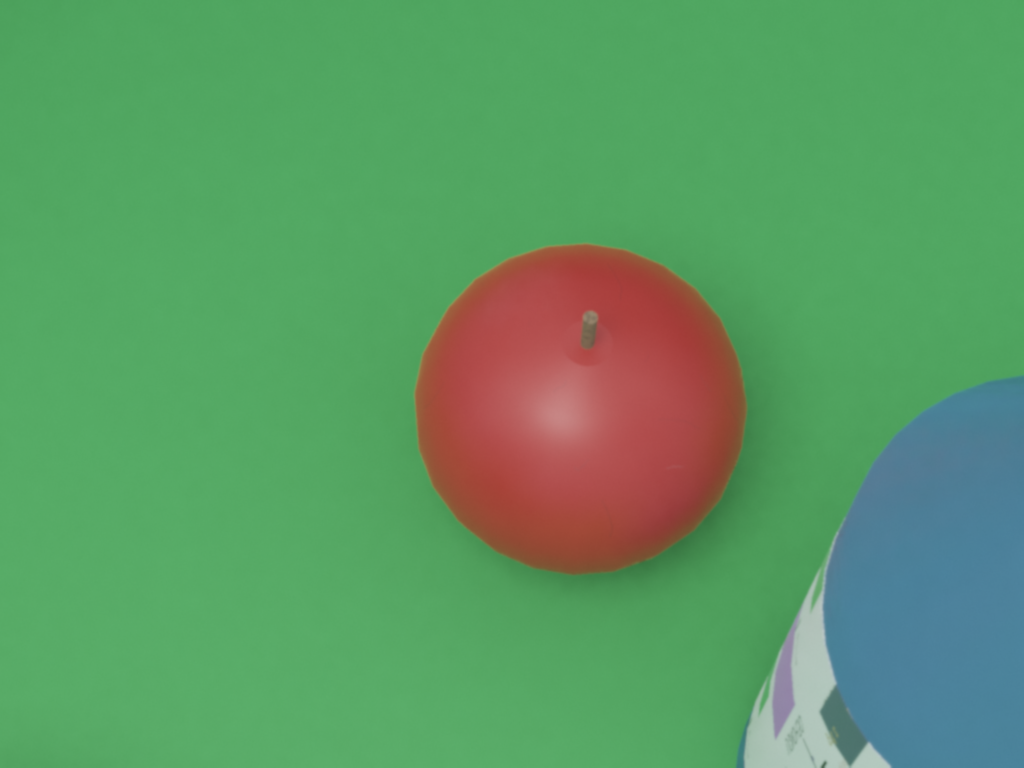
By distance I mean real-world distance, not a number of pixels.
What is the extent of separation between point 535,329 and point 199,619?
9.1 centimetres

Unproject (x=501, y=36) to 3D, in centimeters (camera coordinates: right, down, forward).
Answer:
(-0.2, -7.7, 43.8)

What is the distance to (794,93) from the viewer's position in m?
0.43

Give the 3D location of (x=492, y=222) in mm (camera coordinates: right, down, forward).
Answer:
(-4, -34, 419)

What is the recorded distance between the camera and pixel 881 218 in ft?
1.38

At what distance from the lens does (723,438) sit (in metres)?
0.35

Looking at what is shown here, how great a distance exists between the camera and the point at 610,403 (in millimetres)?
342

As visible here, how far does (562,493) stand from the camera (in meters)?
0.34

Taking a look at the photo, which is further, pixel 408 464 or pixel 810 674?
pixel 408 464

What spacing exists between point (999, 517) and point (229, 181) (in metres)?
0.23

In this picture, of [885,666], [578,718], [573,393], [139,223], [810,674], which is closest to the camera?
[885,666]

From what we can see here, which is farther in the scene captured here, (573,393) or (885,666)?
(573,393)

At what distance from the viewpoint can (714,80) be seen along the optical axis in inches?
17.09

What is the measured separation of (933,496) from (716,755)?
0.449 feet

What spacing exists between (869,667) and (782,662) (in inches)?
2.44

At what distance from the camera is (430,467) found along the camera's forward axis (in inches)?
14.22

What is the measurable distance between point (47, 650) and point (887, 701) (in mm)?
185

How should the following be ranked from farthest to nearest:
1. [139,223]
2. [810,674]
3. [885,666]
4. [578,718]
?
[139,223]
[578,718]
[810,674]
[885,666]

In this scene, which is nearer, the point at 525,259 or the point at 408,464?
the point at 525,259

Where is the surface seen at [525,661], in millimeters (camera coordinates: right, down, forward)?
(3, 53, 380)

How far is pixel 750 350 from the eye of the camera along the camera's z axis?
1.337ft

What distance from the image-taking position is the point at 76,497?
1.286 feet

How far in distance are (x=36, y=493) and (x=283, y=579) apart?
53mm
